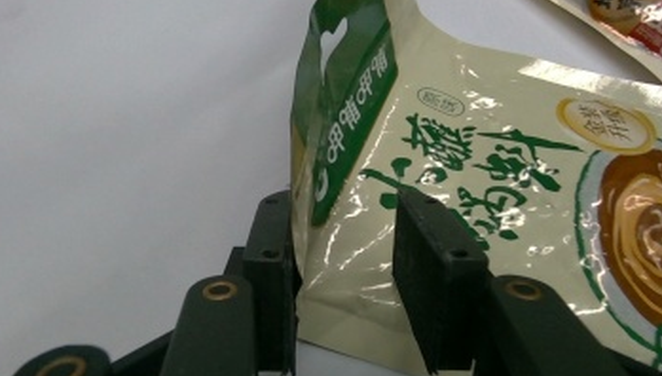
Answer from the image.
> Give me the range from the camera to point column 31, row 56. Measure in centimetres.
14.4 centimetres
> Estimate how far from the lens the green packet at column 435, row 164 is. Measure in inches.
5.5 inches
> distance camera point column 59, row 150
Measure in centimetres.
12.8 centimetres
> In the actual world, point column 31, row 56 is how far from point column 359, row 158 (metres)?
0.124 metres
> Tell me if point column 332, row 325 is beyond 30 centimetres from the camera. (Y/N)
N
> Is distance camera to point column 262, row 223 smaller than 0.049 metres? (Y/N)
N
